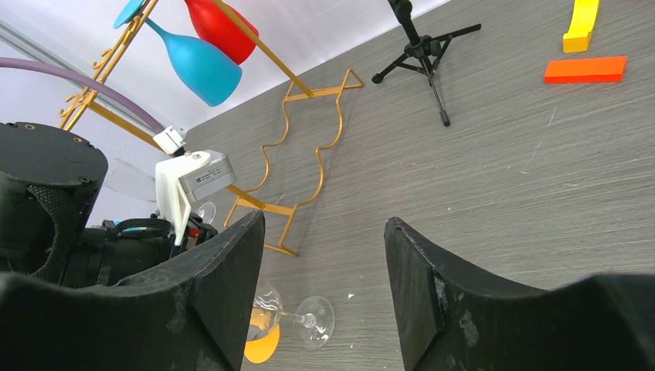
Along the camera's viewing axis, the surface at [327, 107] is 0.665 metres out.
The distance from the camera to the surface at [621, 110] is 0.364 metres.
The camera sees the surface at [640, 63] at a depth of 0.375 metres.
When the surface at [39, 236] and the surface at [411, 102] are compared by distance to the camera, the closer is the surface at [39, 236].
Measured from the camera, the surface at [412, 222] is 0.445 metres away.
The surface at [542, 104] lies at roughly 0.417 metres from the camera.
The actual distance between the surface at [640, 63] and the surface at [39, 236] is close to 0.570 metres.
